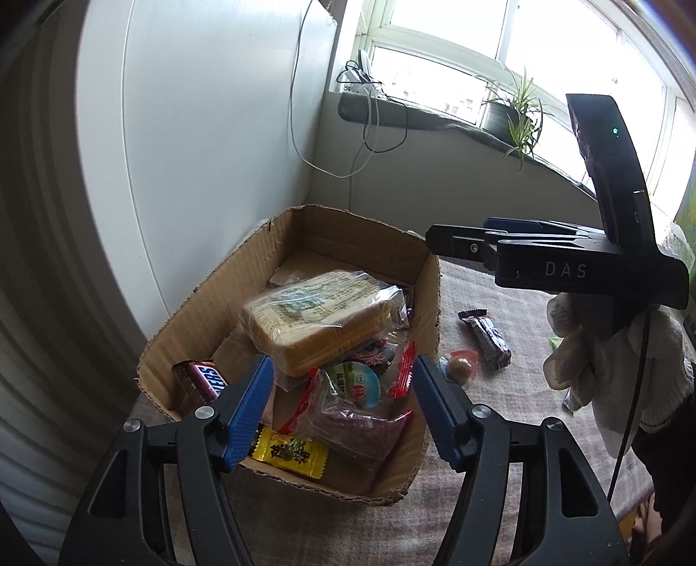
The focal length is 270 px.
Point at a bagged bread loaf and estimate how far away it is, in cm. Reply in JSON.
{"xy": [305, 323], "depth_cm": 18.2}
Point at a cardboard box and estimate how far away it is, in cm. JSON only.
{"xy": [303, 242], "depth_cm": 32.8}
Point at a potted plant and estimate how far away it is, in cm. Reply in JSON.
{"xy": [516, 119], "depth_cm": 45.7}
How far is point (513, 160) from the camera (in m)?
0.580
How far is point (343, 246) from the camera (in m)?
0.319
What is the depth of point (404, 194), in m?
0.704
